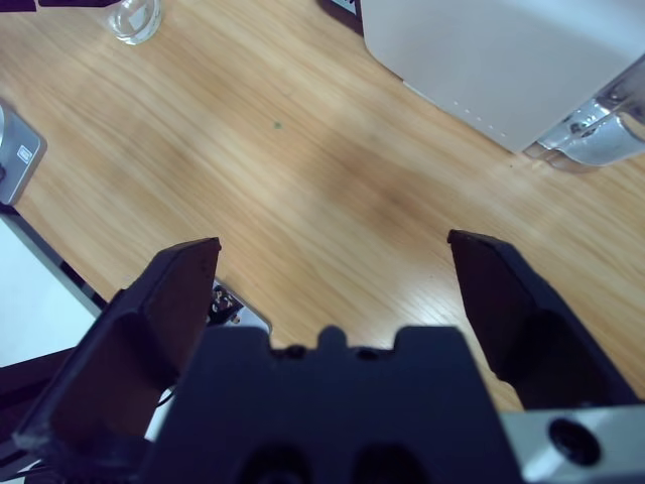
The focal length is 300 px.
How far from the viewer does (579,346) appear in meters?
0.063

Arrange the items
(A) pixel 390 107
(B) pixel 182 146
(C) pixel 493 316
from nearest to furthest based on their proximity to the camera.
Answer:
(C) pixel 493 316
(A) pixel 390 107
(B) pixel 182 146

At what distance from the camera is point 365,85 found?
0.964 ft

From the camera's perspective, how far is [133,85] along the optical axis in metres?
0.340

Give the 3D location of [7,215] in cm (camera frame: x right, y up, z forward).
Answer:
(-42.7, 5.4, 38.0)

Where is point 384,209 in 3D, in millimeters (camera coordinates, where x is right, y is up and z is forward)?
(52, 46, 290)

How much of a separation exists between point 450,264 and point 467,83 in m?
0.149

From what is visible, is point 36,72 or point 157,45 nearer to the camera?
point 157,45

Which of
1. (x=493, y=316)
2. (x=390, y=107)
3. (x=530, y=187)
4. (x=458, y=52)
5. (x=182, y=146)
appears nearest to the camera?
(x=493, y=316)

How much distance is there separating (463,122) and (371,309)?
0.638ft

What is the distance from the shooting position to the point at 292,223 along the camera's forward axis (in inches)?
12.05

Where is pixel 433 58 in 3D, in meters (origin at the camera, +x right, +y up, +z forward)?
(0.079, 0.152, 0.229)

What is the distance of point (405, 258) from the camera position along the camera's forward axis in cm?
28.6

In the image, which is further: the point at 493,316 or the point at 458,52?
the point at 458,52

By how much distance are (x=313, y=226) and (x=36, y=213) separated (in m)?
0.356

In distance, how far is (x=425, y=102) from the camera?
284 millimetres

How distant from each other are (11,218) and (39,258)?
0.077 meters

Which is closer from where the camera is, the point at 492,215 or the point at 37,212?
the point at 492,215

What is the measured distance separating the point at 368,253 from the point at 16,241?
45.1 cm

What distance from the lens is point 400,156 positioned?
0.288 metres

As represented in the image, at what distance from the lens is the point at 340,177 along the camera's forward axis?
0.977 ft

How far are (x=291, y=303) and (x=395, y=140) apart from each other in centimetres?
19.0

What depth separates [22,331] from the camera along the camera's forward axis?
0.374 m
